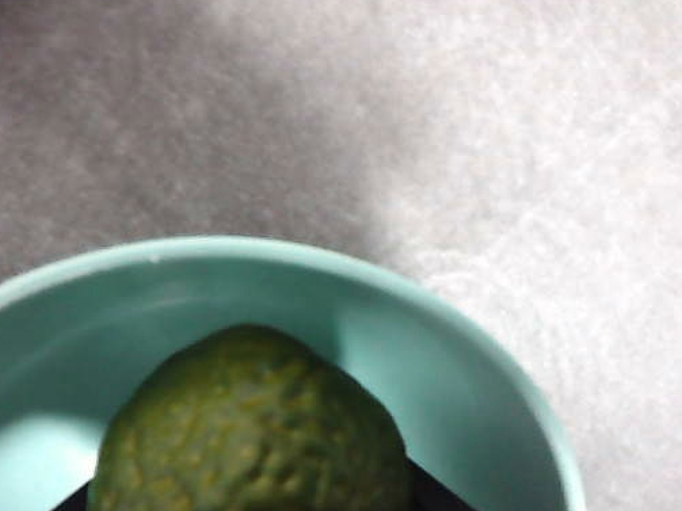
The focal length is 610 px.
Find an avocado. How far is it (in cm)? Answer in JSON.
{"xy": [248, 491], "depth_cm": 7.1}
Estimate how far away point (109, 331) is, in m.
0.106
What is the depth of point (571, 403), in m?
0.159
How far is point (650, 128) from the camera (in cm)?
13.9
